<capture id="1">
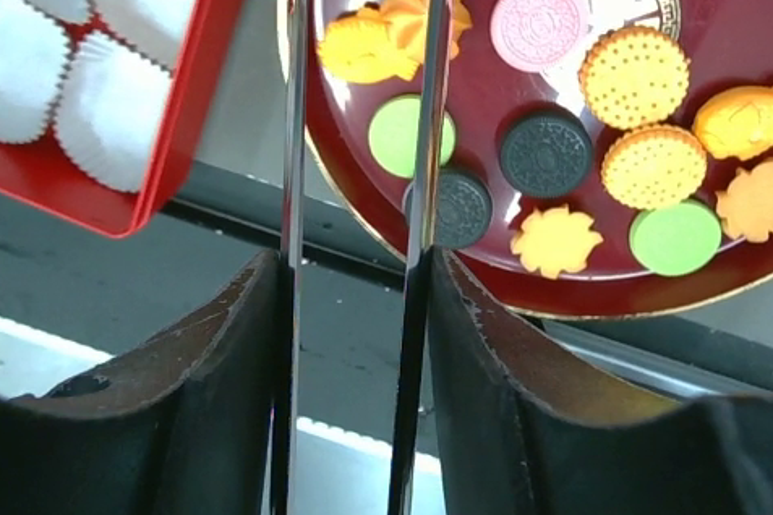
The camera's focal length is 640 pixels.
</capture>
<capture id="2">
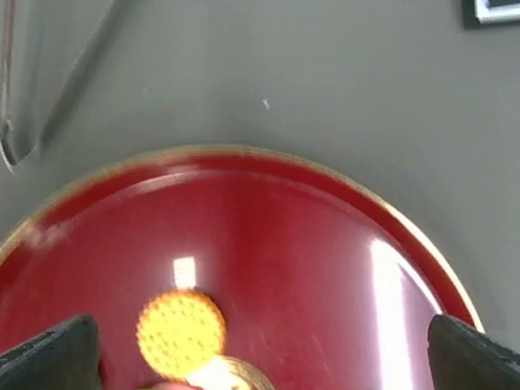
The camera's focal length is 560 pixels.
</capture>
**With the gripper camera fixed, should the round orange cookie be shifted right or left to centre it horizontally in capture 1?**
left

